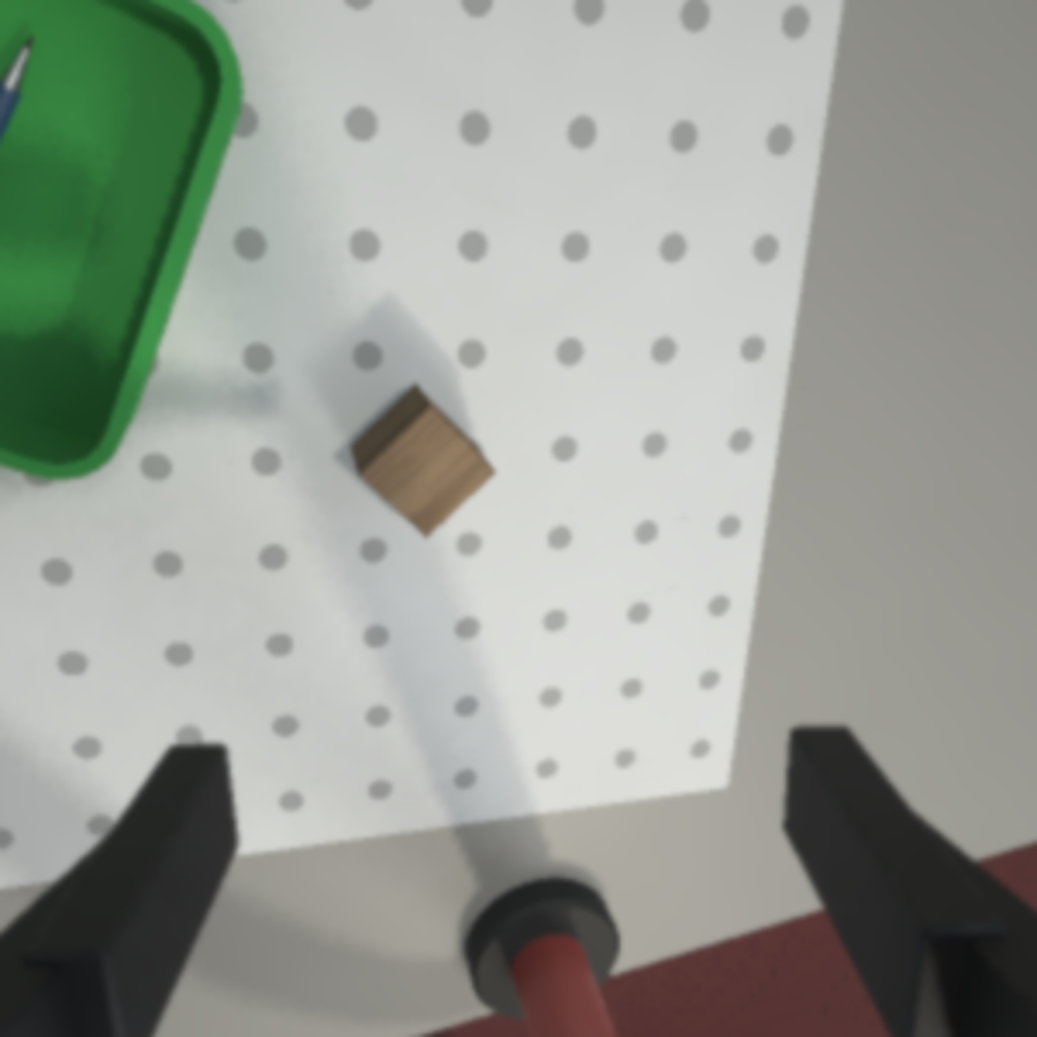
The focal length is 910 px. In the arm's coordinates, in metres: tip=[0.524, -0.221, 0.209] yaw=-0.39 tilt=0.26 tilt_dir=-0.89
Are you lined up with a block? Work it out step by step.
Block: at (422, 459)
Going straight down, the gripper lands at: (334, 335)
Error right in the image ~ 0.028 m
Error up in the image ~ -0.045 m
Image right, in the arm's axes = (cos(yaw), sin(yaw)) = (cos(-0.39), sin(-0.39)) = (0.925, -0.380)
Image up, in the arm's axes = (-sin(yaw), cos(yaw)) = (0.380, 0.925)
Move = error right * image right + error up * image up = 0.028 * (0.925, -0.380) + (-0.045) * (0.380, 0.925) = (0.009, -0.052) m
Goal = tip + move = (0.524, -0.221) + (0.009, -0.052) = (0.533, -0.273) m
Length of the move = sqrt(0.009**2 + (-0.052)**2) = 0.053 m
Lined up (within 0.02 m)? 0.053 >= 0.02, so no
